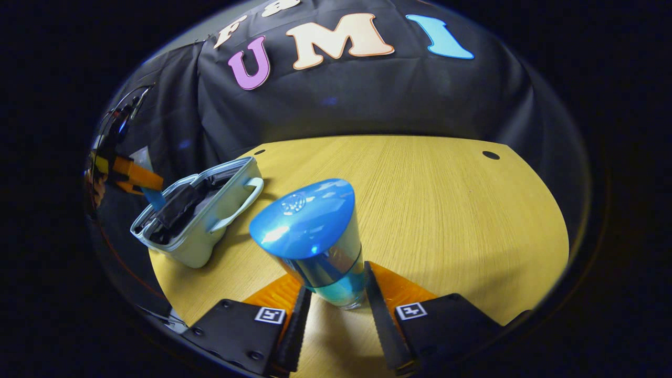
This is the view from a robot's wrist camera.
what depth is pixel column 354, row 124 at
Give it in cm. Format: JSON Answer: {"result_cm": 59.4}
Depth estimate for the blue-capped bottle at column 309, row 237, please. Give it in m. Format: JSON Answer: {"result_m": 0.057}
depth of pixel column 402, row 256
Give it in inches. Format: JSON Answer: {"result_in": 7.2}
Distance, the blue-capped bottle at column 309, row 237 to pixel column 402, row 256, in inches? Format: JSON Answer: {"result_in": 6.7}
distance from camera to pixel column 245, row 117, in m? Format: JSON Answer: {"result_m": 0.719}
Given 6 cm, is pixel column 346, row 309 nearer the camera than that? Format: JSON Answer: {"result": false}
